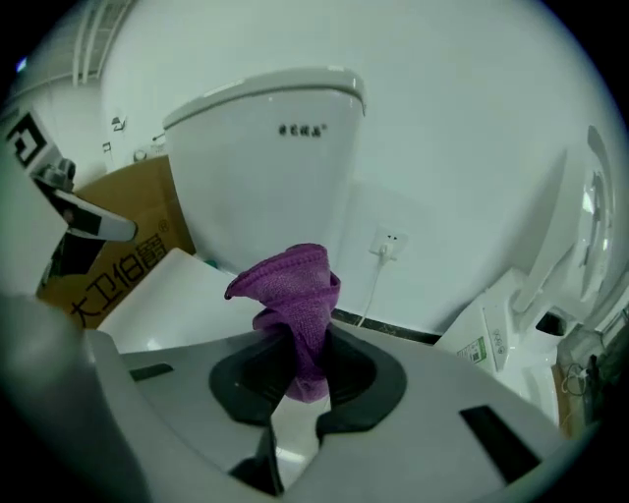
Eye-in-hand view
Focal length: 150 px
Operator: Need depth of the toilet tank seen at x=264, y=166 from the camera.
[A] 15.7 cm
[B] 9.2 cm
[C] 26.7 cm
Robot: [A]
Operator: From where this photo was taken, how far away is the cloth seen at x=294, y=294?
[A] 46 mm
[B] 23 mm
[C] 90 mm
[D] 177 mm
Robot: [C]
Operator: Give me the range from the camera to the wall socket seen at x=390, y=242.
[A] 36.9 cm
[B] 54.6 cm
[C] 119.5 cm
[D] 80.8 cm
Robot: [A]
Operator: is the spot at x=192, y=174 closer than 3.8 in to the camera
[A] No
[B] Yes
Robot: [A]
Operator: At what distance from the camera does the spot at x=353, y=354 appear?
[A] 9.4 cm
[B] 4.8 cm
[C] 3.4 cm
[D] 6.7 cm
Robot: [D]
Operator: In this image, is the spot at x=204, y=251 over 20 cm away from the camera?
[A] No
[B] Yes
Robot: [B]
